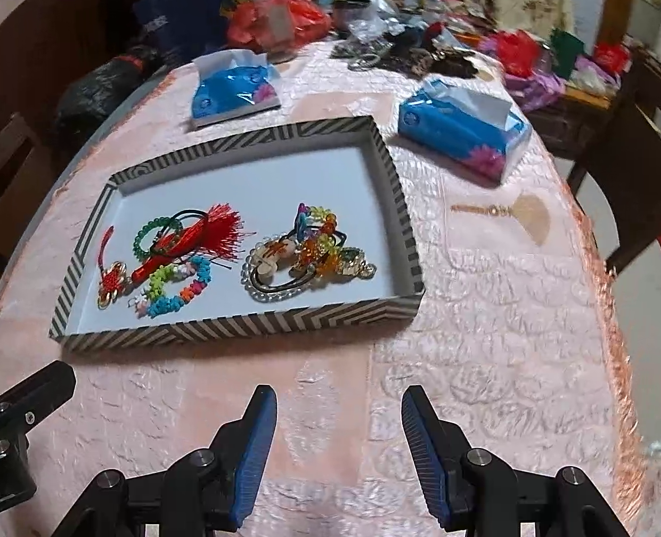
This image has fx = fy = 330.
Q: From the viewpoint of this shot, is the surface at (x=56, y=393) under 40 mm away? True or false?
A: False.
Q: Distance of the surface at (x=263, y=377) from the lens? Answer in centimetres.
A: 21.8 cm.
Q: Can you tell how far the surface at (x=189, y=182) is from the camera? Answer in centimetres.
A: 35.2 cm.
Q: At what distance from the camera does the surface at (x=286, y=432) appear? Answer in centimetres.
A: 19.4 cm.
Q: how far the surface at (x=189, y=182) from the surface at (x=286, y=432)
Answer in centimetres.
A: 29.6 cm.
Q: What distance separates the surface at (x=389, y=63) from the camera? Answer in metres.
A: 0.498 m.
